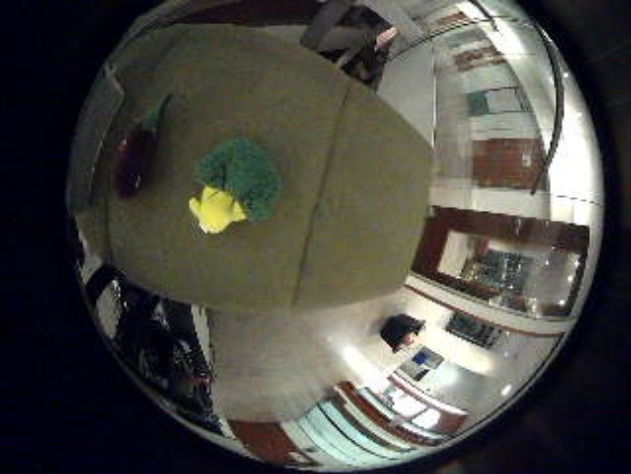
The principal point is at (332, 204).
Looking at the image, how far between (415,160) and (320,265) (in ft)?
1.81

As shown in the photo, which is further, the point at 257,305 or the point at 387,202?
the point at 387,202

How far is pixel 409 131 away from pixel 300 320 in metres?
1.32

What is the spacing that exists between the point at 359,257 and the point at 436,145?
1.96 m

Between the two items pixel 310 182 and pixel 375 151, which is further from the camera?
pixel 375 151

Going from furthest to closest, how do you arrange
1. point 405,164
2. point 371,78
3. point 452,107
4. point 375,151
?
point 371,78
point 452,107
point 405,164
point 375,151

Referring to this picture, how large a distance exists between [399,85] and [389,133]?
342.8 cm

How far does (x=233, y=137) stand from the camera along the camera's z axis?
246 millimetres

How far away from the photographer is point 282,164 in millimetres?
307

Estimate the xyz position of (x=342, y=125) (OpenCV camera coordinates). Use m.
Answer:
(0.021, -0.209, 0.373)

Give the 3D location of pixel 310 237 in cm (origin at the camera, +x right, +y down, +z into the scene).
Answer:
(-6.0, 8.9, 35.9)

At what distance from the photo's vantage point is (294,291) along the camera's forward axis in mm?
349

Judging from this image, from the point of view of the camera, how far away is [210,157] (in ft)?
0.51

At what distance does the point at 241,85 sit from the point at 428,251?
6.037 ft

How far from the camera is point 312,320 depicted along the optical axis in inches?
35.69

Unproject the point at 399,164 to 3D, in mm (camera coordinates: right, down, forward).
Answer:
(242, -139, 511)

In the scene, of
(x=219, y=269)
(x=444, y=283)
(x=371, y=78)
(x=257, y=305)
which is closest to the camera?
(x=219, y=269)

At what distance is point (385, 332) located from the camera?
52.18 inches

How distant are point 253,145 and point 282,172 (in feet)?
0.38

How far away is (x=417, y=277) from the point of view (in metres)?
1.31

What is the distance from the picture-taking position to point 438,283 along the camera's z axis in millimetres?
1117

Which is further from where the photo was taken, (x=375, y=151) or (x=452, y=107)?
(x=452, y=107)

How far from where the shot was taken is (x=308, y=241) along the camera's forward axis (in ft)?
1.17
